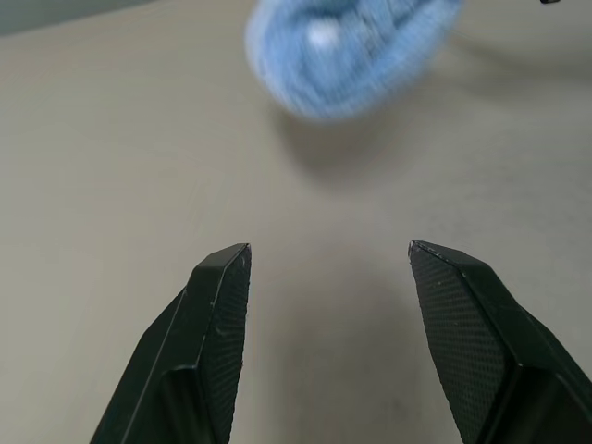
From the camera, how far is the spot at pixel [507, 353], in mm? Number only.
60

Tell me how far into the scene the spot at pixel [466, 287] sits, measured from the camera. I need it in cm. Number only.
7.2

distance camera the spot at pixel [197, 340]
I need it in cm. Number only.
6.3

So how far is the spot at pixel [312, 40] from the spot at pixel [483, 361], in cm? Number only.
15.2

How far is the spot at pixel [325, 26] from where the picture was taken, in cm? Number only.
16.7

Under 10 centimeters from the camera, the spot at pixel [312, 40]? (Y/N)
N

